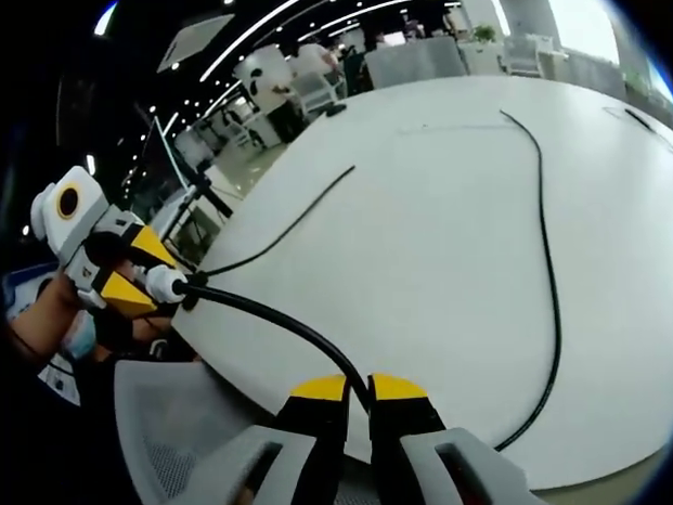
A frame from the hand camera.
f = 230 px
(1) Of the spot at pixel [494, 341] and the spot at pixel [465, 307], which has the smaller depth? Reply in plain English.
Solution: Pretty sure it's the spot at pixel [494, 341].
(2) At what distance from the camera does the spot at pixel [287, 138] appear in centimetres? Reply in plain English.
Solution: About 350.3 centimetres from the camera.
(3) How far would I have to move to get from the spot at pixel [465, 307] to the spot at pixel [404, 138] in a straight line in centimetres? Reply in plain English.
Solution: ~40.1 centimetres
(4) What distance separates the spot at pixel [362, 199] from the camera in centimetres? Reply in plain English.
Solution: Approximately 37.1 centimetres.
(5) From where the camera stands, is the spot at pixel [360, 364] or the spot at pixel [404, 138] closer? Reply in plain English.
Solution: The spot at pixel [360, 364] is nearer the lens.
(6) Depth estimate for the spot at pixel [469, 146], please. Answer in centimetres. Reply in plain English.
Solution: Approximately 33.6 centimetres.
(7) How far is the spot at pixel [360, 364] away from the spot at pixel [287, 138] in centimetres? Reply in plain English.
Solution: 398.0 centimetres or so.
